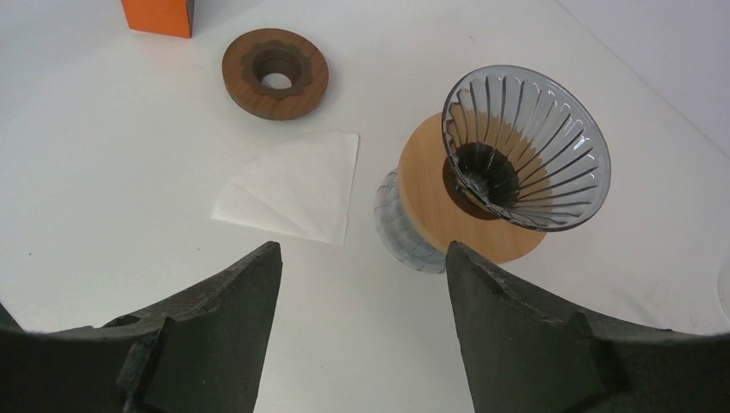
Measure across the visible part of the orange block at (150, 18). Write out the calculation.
True size ≈ 6.0 cm
Endpoints: (126, 18), (192, 18)
Size in the image = 192 − 126 = 66 px
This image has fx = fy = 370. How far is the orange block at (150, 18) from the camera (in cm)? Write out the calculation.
Distance from the camera = focal length × true size ÷ size in the image = 370 × 6.0 ÷ 66 = 33.6 cm
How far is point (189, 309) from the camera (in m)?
0.08
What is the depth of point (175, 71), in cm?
35.6
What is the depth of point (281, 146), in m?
0.36
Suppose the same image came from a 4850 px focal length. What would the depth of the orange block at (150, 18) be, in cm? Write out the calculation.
Distance from the camera = focal length × true size ÷ size in the image = 4850 × 6.0 ÷ 66 = 440.9 cm
